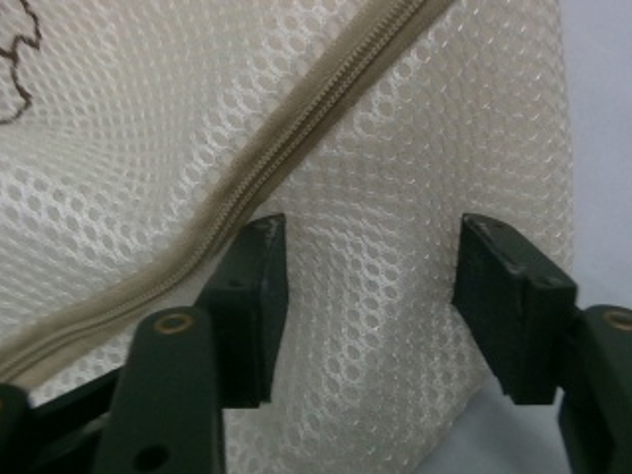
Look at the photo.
**Kindly provide the distance between the surface at (457, 224) and the beige zipper at (257, 168). Round it.**
5 centimeters

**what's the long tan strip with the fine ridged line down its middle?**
It's a zipper.

**Report the depth value at the surface at (192, 362). Round it.**
6 centimeters

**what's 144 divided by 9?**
16

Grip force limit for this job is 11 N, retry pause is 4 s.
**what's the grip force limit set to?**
11 N

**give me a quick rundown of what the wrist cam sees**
A whitish mesh fabric item with a tan zipper running diagonally across it fills most of the view, lying on a pale surface. Two black gripper fingers reach in from the bottom, and there's a bit of dark brown stitching or line detail at the top left.

**Work out how far the surface at (366, 419) is from the camera's viewpoint. Round it.**
10 centimeters

**Please tell me the depth of the beige zipper at (257, 168) as seen from the camera. Round it.**
10 centimeters

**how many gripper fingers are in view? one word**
Two

